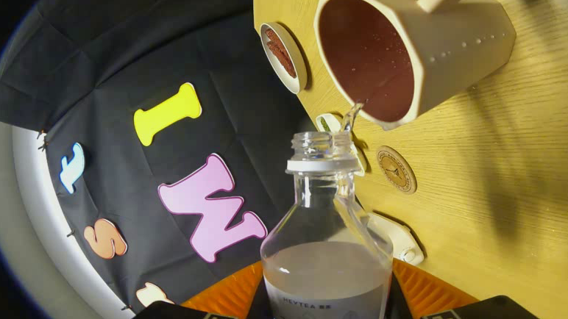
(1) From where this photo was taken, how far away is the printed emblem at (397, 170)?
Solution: approximately 38.3 cm
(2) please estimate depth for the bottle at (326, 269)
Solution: approximately 8.8 cm
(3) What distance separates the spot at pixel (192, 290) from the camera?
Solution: approximately 77.2 cm
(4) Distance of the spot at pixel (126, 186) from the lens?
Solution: approximately 81.6 cm
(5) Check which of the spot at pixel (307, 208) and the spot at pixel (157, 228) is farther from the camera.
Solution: the spot at pixel (157, 228)
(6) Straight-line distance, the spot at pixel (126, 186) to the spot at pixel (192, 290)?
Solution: approximately 52.7 cm
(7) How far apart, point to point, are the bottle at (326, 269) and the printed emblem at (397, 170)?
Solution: approximately 34.7 cm
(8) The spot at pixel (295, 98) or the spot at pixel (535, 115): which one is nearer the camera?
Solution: the spot at pixel (535, 115)
